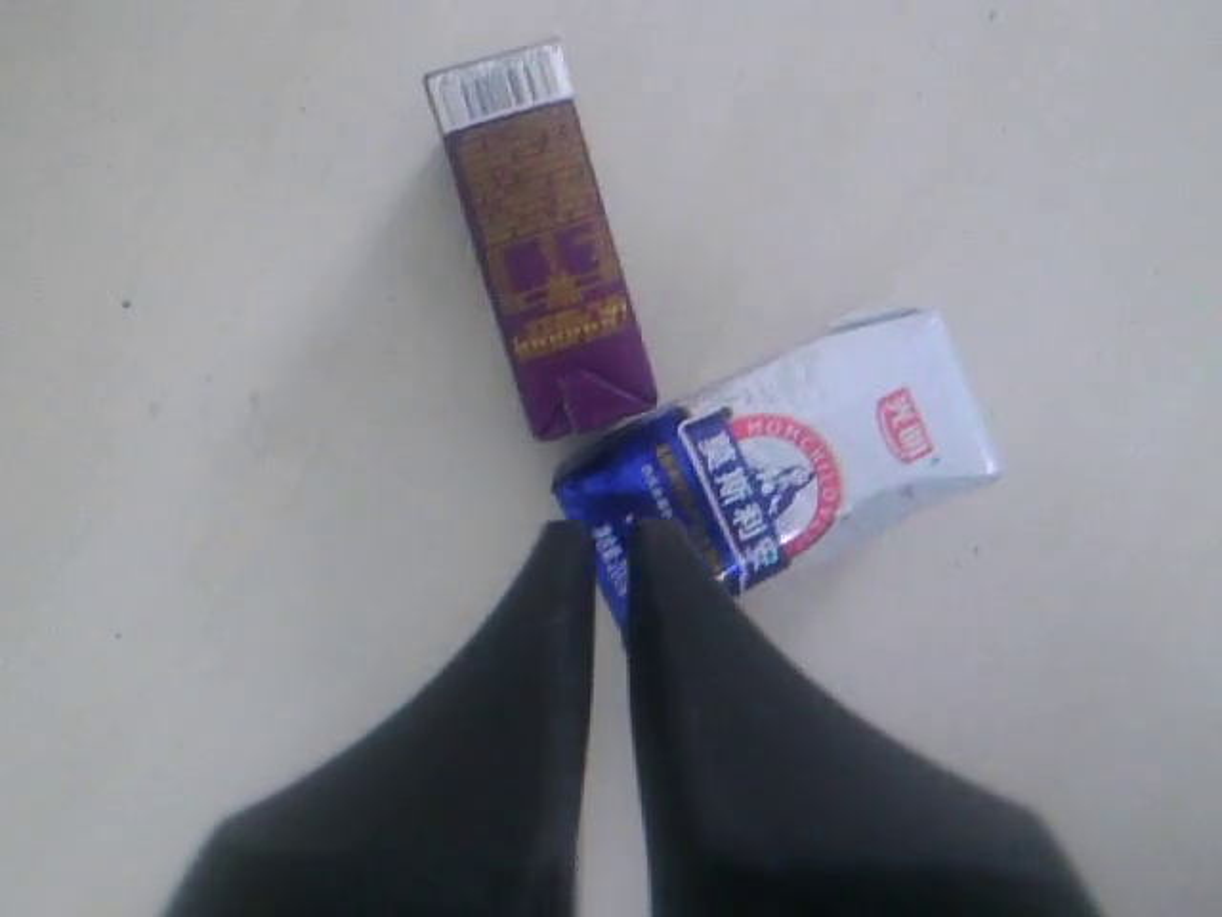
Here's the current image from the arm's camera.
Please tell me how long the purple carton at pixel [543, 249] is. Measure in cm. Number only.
8.6
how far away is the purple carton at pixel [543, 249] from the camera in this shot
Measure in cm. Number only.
21.2
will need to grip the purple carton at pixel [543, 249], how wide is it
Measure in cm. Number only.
3.0
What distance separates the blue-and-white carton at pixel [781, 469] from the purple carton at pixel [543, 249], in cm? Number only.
7.5
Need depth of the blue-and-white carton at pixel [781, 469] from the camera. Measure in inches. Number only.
8.7
